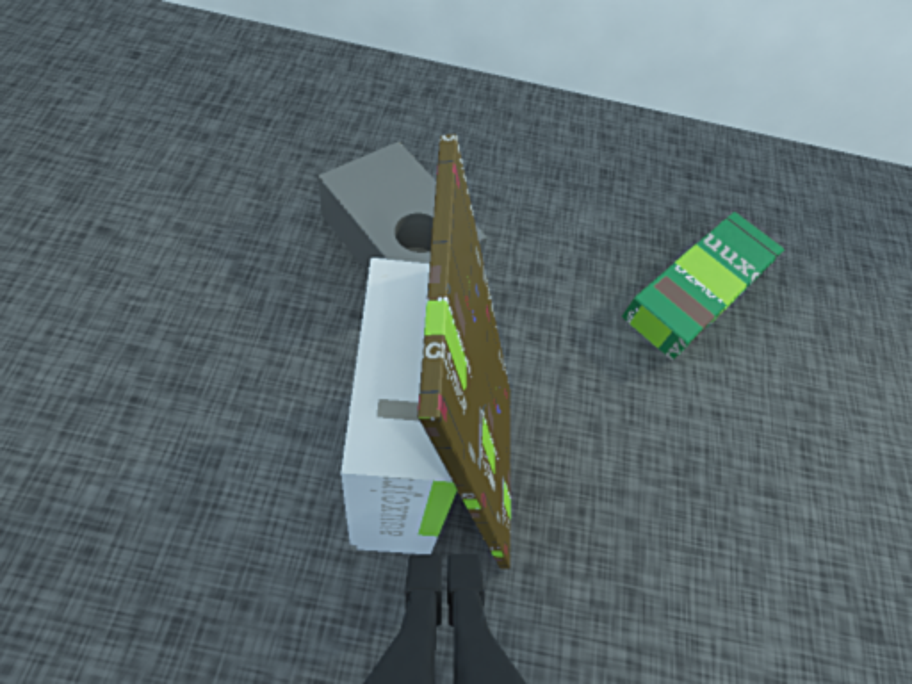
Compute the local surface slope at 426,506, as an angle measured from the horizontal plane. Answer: 90 deg
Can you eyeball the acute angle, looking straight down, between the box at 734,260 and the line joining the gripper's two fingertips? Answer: 43 deg
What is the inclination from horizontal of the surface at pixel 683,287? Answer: 0 deg
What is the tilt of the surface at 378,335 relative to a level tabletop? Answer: 0 deg
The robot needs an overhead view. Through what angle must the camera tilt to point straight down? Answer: 31 deg
